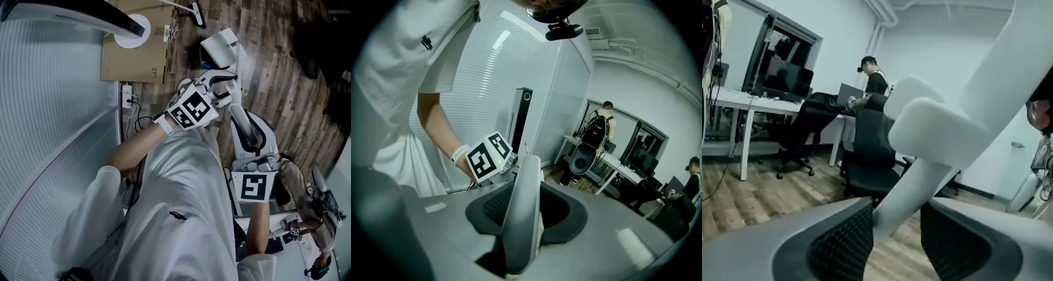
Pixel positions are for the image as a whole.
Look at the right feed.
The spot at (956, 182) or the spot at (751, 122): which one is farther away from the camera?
The spot at (956, 182).

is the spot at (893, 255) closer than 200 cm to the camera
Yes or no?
Yes.

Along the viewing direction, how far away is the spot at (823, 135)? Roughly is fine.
299 cm.

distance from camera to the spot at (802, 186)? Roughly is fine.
176 cm.

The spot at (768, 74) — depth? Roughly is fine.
165 cm.

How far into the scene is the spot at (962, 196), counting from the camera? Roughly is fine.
248 cm.

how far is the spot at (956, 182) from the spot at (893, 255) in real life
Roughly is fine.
205 cm.

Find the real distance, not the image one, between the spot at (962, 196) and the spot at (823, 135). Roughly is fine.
254 cm.

